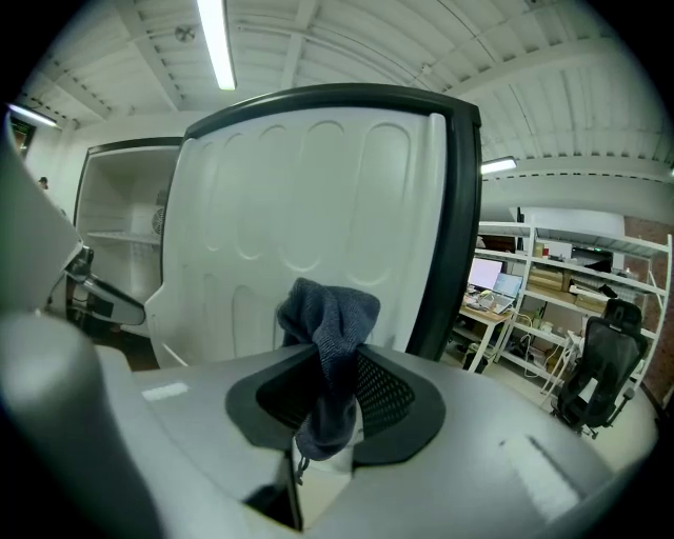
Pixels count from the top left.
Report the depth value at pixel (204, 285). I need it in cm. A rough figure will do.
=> about 17 cm
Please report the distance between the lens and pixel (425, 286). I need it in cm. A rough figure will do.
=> about 12 cm
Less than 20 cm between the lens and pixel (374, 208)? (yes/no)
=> yes
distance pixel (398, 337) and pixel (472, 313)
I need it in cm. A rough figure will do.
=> about 164 cm
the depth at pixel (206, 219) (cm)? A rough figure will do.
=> about 16 cm
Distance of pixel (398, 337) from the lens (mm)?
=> about 128 mm
